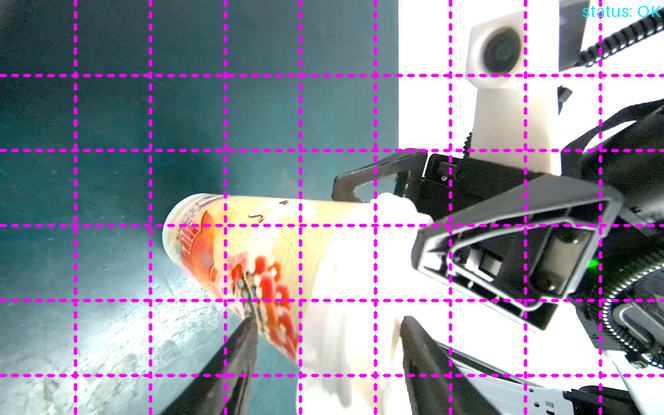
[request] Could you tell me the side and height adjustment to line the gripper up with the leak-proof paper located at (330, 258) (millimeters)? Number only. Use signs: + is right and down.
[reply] [+0, -36]
